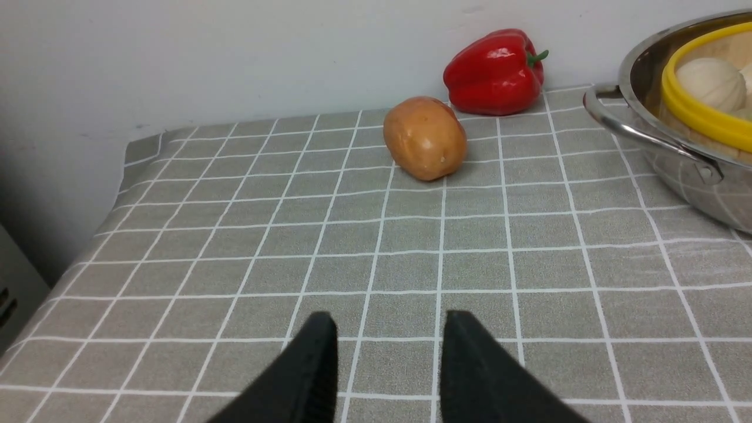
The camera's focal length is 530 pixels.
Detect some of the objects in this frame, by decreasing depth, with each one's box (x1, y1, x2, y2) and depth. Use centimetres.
red bell pepper: [443, 29, 548, 116], 47.8 cm
brown potato: [383, 96, 467, 182], 41.0 cm
metal pot: [583, 9, 752, 233], 30.9 cm
yellow bowl: [659, 22, 752, 163], 30.2 cm

